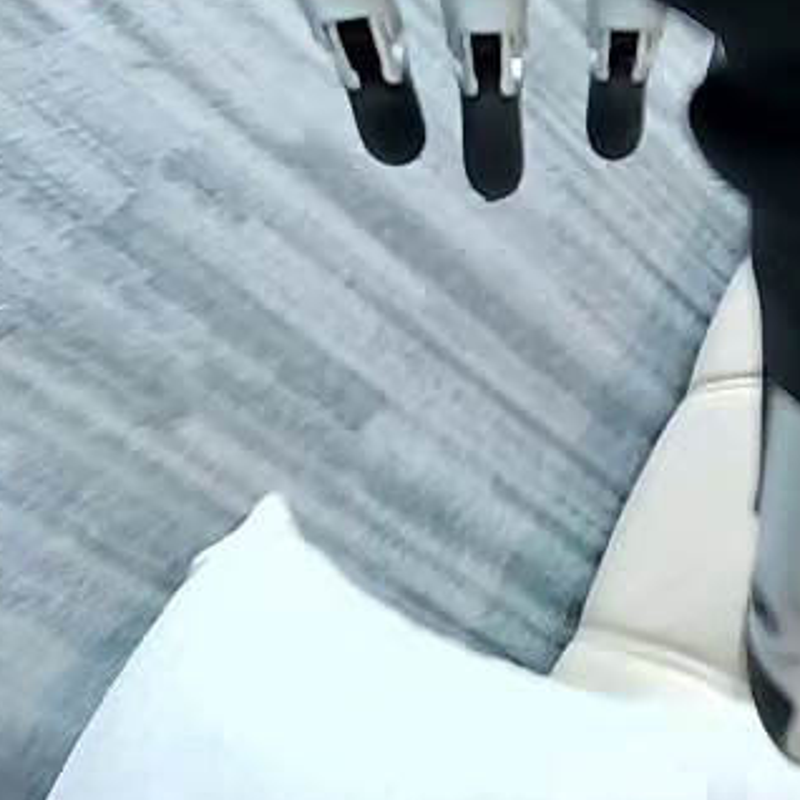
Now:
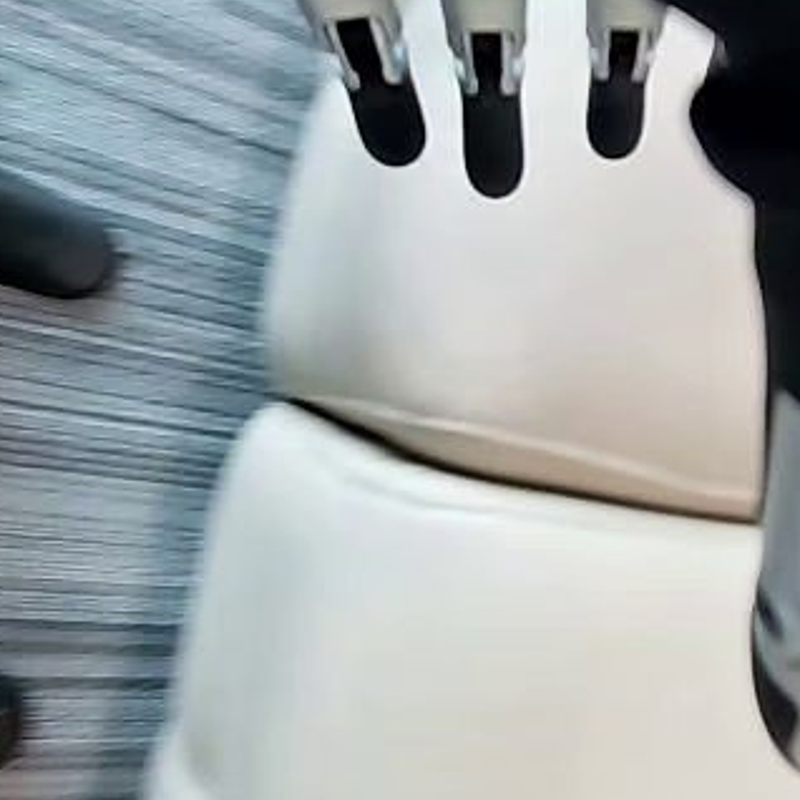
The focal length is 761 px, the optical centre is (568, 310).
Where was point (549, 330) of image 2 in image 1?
out of view
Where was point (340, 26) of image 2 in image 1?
on the gripper
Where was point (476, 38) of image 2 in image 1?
on the gripper
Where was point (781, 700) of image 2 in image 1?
on the gripper
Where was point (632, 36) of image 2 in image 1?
on the gripper
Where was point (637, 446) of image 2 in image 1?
out of view
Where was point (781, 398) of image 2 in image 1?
on the gripper
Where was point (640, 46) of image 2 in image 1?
on the gripper
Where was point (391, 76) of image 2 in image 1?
on the gripper
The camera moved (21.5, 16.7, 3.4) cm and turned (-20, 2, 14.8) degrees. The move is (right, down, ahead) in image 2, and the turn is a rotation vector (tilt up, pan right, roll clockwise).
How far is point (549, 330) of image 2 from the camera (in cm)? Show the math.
Same point in image 1: out of view, so can't triangulate
Estimated depth ≈ 26.1 cm
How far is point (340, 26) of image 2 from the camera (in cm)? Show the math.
Same point in image 1: it moves with the camera, so can't triangulate
Estimated depth ≈ 14.4 cm
